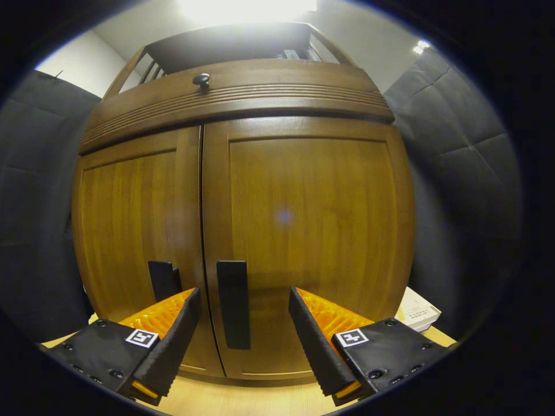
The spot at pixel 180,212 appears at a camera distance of 19.5 cm.
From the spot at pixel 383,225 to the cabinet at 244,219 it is 17.0 cm.
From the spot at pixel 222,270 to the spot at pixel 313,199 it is 13.1 cm.
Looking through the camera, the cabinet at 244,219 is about 19.9 cm away.
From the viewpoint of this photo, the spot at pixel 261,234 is 19.9 cm away.
